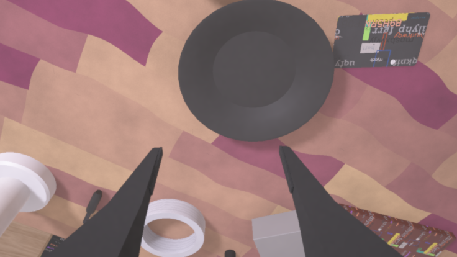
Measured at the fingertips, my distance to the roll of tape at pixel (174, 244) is 355 mm.
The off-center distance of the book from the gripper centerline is 259 mm to the right.
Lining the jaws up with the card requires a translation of 157 mm to the right and 9 mm up.
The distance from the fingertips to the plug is 326 mm.
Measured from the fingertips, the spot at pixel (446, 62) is 283 mm away.
